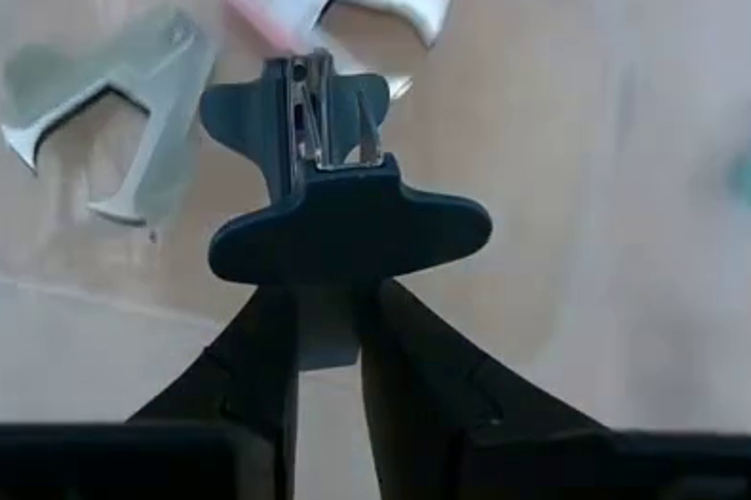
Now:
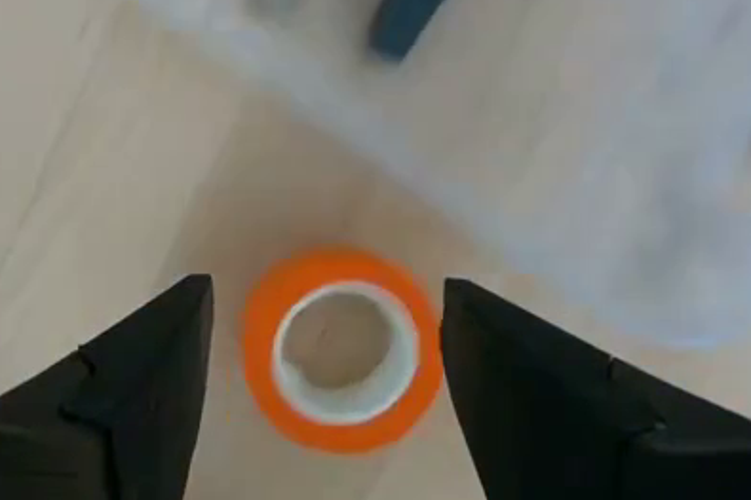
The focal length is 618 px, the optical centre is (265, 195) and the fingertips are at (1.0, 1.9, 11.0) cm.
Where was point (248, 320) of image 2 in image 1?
out of view
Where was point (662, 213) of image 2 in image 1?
[678, 351]
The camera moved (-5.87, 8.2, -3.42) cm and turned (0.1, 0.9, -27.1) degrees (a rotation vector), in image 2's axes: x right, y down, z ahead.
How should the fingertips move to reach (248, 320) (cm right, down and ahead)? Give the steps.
Match in image 1: out of view, so can't triangulate
Depth by eye ~ 18.8 cm
Right of the camera = (x - centre x) * depth / focal length = (248 - 265) * 18.8 / 618 = -0.5 cm
Down from the camera = (y - centre y) * depth / focal length = (320 - 195) * 18.8 / 618 = 3.8 cm
From the fingertips = (right, down, depth) - fingertips = (-0.5, 3.8, 18.8) - (1.0, 1.9, 11.0) = (-1.5, 1.9, 7.8) cm
Would the fingertips close on that exact spot? no
